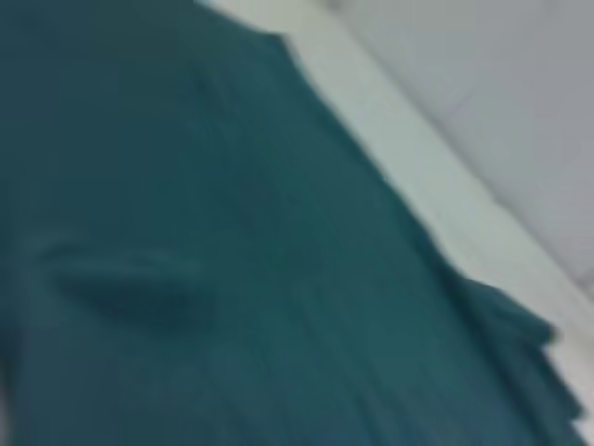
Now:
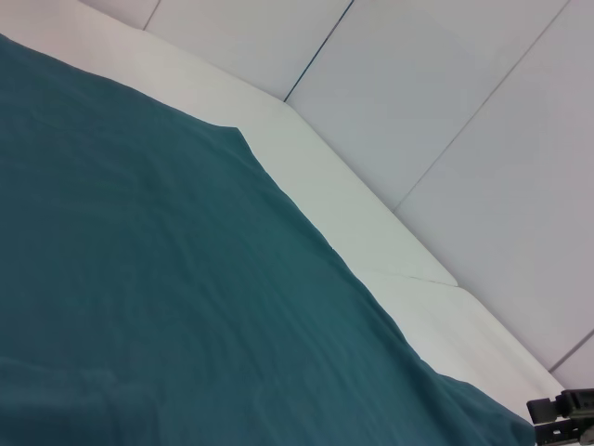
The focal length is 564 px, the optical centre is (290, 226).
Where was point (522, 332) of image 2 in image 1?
[556, 249]
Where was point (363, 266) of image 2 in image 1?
[404, 176]
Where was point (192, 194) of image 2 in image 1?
[241, 96]
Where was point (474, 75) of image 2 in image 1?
out of view
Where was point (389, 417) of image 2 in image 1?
[422, 311]
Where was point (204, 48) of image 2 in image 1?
out of view
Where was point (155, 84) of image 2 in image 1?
out of view
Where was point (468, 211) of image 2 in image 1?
[513, 128]
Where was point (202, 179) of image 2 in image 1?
[251, 82]
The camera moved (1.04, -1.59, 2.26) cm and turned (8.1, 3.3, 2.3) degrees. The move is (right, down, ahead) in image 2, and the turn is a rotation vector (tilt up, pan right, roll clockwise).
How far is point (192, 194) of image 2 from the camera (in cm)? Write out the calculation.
Same point in image 1: (241, 96)
Lens distortion: small
With the camera's turn undone = (241, 96) rotated by (-8.1, -3.3, -2.3) degrees = (206, 180)
Parallax in x = 206 − 192 = 14 px
Pixels from centre = 206 − 290 = -84 px
Depth = (focal length × move right − pixels from centre × move ahead) ÷ parallax = (564 × 1.04 − (-84) × 2.26) ÷ 14 = (586.56 − (-189.84)) ÷ 14 = 776.4 ÷ 14 = 55.5 cm
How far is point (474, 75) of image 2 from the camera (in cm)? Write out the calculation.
Same point in image 1: out of view, so can't triangulate
Depth by eye ≈ 98.9 cm
